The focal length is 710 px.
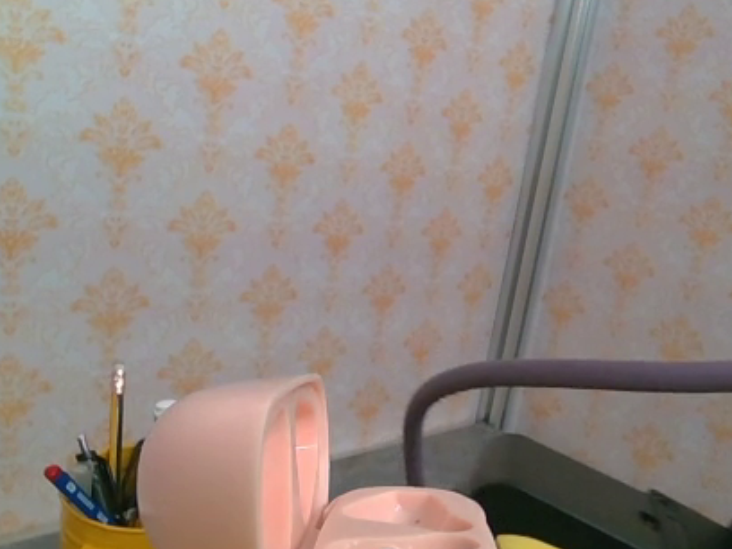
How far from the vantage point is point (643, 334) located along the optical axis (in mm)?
752

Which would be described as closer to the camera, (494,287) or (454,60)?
(454,60)

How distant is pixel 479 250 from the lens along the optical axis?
2.687 feet

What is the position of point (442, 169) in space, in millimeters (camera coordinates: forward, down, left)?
(746, -109, -81)

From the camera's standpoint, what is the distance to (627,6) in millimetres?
765

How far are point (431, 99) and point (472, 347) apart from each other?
304 mm

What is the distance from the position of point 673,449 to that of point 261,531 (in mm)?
764

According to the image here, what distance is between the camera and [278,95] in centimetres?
60.0

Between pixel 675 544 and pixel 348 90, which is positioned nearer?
pixel 675 544

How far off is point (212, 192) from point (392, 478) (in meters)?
0.313

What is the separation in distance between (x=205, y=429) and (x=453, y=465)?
0.685 meters

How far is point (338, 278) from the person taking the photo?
27.10 inches

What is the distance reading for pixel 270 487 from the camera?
69 mm

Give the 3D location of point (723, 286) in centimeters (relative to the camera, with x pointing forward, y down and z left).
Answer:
(68.8, 1.2, -35.6)

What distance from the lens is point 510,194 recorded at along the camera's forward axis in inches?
32.61

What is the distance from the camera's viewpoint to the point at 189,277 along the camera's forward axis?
1.915ft

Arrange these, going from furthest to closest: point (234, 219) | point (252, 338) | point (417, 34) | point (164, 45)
point (417, 34)
point (252, 338)
point (234, 219)
point (164, 45)

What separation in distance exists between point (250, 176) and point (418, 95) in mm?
202

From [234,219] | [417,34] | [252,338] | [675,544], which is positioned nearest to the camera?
[675,544]

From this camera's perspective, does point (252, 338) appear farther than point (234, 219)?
Yes

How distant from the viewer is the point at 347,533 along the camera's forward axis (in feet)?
0.239

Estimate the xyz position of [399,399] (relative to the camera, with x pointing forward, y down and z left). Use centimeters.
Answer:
(78.7, 14.1, -3.8)

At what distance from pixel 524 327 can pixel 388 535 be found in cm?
80.2
